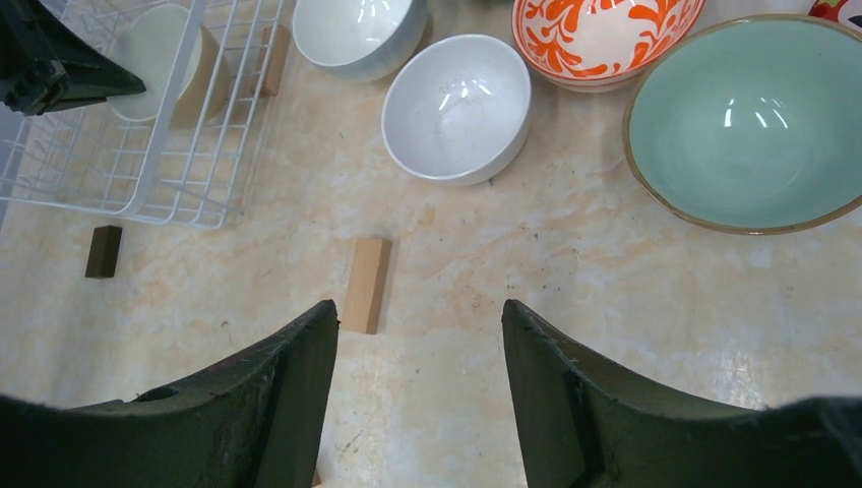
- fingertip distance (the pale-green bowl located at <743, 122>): 24 centimetres.
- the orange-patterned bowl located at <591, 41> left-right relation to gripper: Right.
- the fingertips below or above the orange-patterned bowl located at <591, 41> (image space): Below.
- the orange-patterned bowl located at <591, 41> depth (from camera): 32 centimetres.
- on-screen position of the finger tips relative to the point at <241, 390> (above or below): Above.
